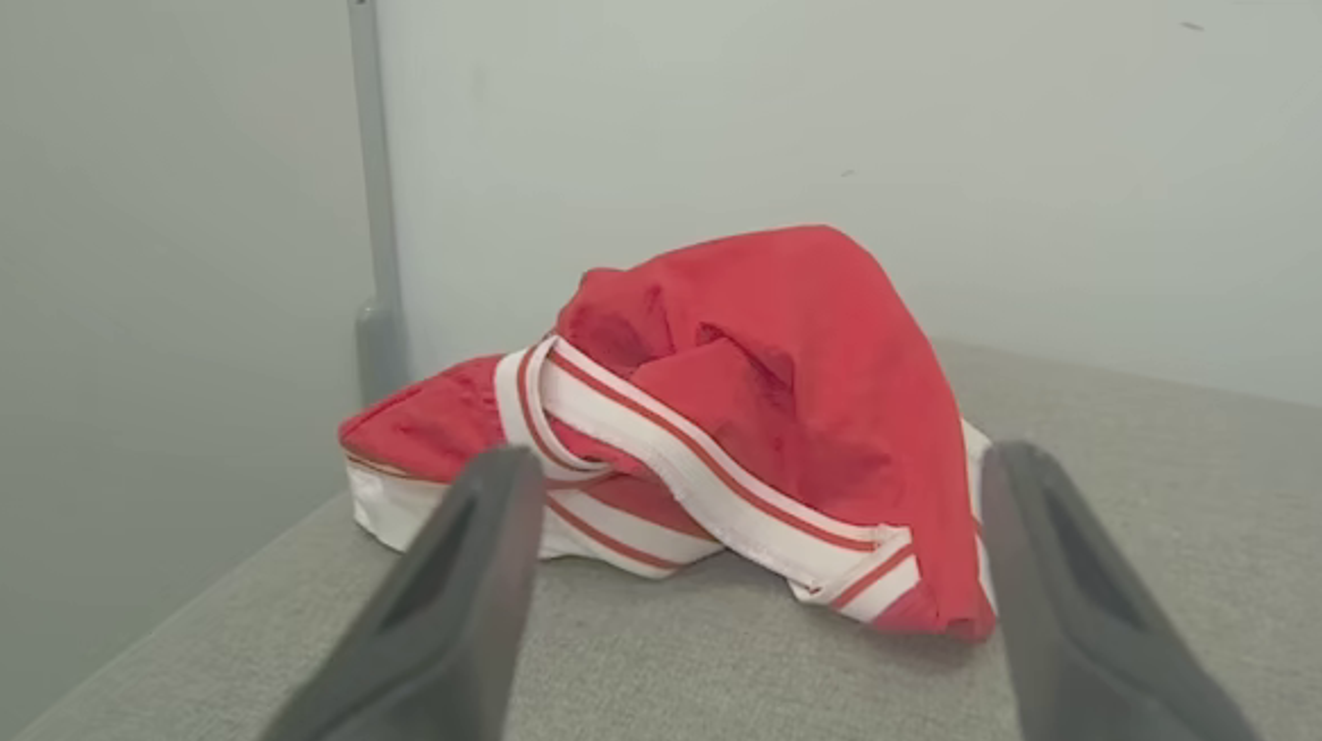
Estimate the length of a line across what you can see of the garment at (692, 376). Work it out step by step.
True span ≈ 11.7 cm
Edges: (657, 577), (716, 240)
Span in the image = √((716 − 657)² + (577 − 240)²) = 342 px
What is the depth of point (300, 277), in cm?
83.7
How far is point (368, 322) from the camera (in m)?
0.913
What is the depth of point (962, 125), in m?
0.728
